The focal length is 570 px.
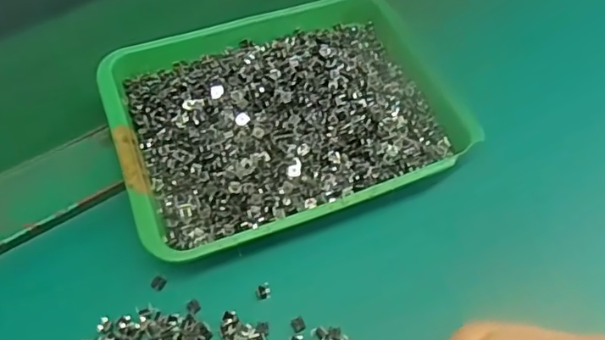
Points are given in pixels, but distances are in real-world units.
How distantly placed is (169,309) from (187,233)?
43mm

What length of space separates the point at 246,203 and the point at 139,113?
0.102 metres

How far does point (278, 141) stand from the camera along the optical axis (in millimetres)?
357

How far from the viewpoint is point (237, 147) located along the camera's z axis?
35.1 centimetres

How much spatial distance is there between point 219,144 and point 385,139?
104 millimetres

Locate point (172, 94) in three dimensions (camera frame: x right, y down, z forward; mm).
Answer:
(-86, -50, 376)

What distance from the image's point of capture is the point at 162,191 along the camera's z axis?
0.348 meters

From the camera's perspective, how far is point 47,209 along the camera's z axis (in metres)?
0.372

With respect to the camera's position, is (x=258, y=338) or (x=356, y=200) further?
(x=356, y=200)

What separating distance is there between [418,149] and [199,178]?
138mm

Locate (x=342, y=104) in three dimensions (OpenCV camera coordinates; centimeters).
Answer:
(2.6, -4.3, 37.5)

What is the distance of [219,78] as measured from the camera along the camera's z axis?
385mm

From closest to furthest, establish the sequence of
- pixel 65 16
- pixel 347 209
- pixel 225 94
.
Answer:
pixel 347 209, pixel 225 94, pixel 65 16

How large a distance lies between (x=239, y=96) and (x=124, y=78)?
0.284 ft

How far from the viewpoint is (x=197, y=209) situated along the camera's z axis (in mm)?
338

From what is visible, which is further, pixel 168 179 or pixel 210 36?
pixel 210 36

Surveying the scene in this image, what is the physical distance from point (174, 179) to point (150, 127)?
43 mm

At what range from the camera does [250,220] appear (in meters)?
0.332

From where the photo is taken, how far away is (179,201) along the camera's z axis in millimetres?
342

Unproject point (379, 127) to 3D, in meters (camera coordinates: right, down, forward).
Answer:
(0.049, -0.027, 0.366)

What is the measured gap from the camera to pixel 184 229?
1.087 feet

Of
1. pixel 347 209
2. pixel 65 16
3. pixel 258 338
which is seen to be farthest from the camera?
pixel 65 16

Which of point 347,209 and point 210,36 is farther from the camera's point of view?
point 210,36
